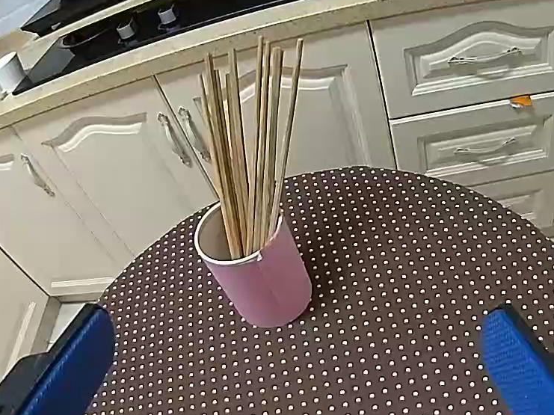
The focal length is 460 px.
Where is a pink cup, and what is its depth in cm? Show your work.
Pixel: (266, 285)
Edges: (215, 278), (296, 245)
Span in the image = √((296 - 215)² + (278 - 245)²) = 87 px
Actual span ≈ 7.5 cm
Distance from the camera = focal length · actual span / span in the image = 460 · 7.5 / 87 = 39.7 cm
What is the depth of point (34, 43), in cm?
90.6
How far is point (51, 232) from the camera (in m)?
1.145
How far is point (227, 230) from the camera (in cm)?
41.7
